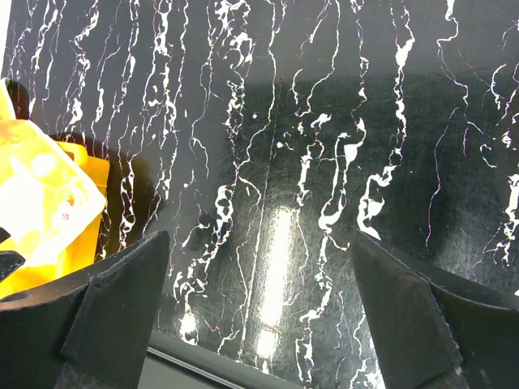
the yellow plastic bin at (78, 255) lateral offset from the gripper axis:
Left by 25.5cm.
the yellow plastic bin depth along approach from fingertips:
14.2cm.
